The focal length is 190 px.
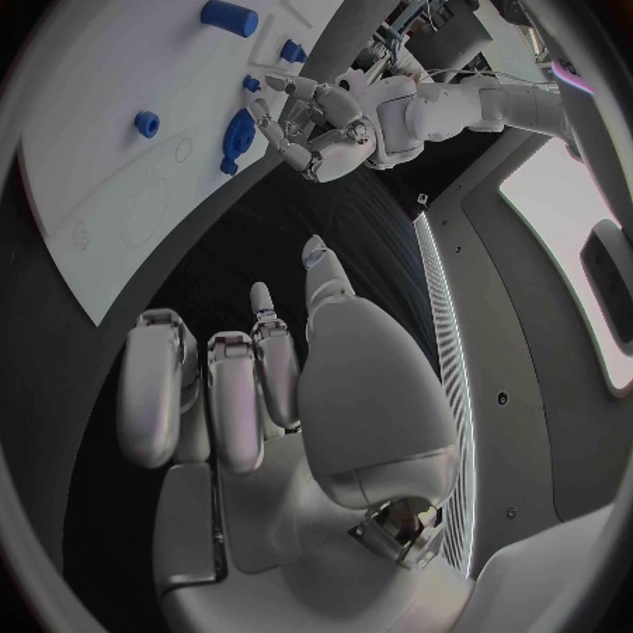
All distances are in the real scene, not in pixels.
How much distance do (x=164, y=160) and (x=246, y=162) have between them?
223mm

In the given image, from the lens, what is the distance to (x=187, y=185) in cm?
17.9

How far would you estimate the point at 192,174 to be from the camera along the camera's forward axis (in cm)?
17.7

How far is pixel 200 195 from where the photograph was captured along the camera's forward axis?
0.219 m

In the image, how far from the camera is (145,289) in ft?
0.679

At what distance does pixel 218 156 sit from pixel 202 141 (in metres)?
0.053

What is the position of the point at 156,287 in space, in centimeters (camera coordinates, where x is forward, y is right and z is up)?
(23.5, -25.5, 3.9)

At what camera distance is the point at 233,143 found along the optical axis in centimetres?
20.1

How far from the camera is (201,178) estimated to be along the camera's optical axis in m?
0.198

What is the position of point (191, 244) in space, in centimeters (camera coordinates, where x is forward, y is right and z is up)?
(30.0, -23.4, 10.9)

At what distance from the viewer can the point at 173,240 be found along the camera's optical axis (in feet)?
0.791

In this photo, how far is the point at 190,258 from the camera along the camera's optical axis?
303 millimetres

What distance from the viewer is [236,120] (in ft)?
0.582

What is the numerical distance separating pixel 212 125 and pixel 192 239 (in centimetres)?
19.4

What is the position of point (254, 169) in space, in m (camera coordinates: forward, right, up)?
(0.408, -0.155, 0.299)
